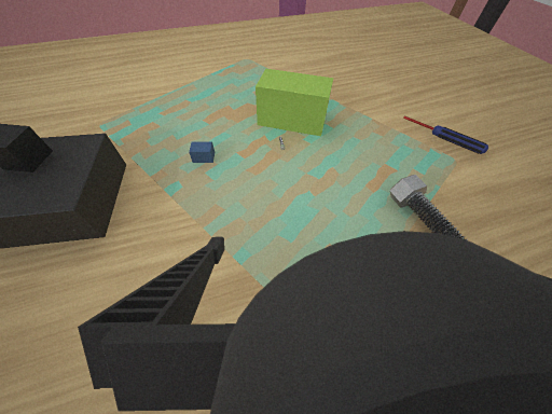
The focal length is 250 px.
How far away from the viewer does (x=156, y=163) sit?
313 millimetres

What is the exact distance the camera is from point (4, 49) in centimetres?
49.1

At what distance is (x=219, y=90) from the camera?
1.363 ft

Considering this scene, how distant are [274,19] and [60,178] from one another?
0.61 m

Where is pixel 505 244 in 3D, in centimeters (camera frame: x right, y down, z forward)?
(23.7, 3.8, 25.4)

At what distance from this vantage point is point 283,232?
0.26m

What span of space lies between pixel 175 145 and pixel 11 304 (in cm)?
22.7

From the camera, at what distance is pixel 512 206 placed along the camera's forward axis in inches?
11.14

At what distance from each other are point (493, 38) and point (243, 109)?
0.62 m

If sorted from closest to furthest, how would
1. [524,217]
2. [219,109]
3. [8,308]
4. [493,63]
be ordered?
[8,308], [524,217], [219,109], [493,63]

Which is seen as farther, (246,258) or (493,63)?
(493,63)

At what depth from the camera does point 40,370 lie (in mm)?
186

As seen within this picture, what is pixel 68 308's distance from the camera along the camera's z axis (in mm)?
211

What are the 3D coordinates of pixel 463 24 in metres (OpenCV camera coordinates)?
(0.463, -0.453, 0.609)

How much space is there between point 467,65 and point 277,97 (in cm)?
43.1

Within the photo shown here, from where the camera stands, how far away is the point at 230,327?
62 millimetres

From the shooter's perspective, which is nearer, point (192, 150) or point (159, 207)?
point (159, 207)
